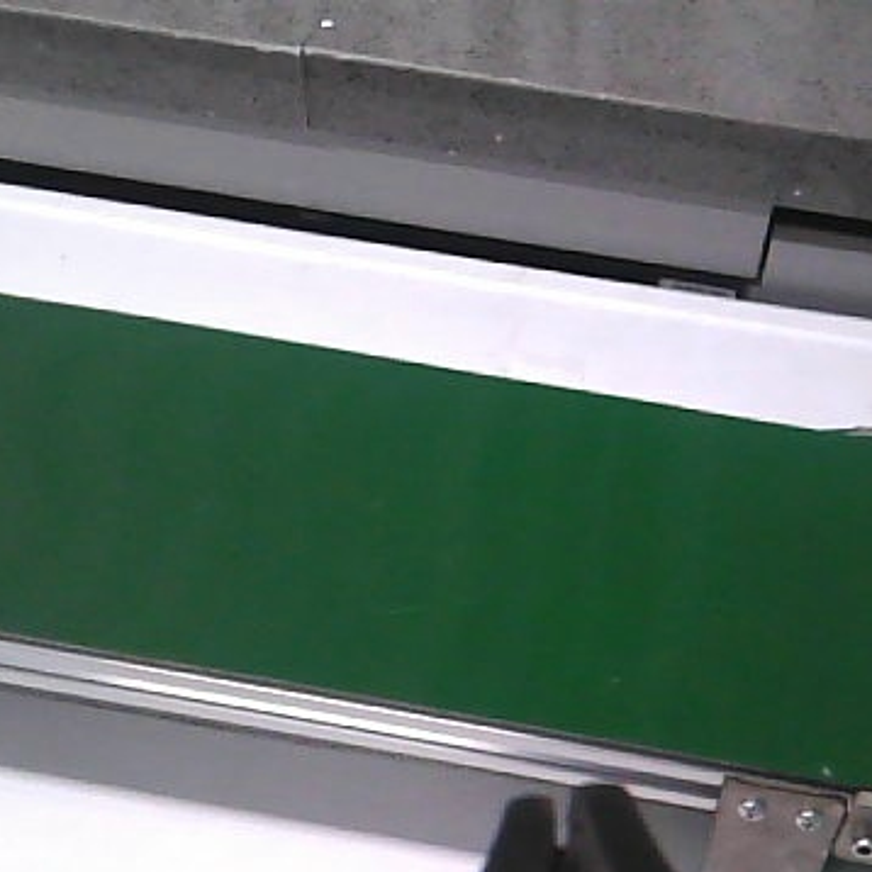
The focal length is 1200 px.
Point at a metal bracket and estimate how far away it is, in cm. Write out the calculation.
Position in the image: (773, 829)
Opposite edges: (711, 836), (825, 862)
Size in pixels = √((825 - 711)² + (862 - 836)²) = 117 px
Real size ≈ 3.3 cm
Depth = focal length × real size / size in pixels = 1200 × 3.3 / 117 = 33.8 cm
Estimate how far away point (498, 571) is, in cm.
36.8
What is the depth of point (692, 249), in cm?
58.9
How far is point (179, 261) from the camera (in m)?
0.59
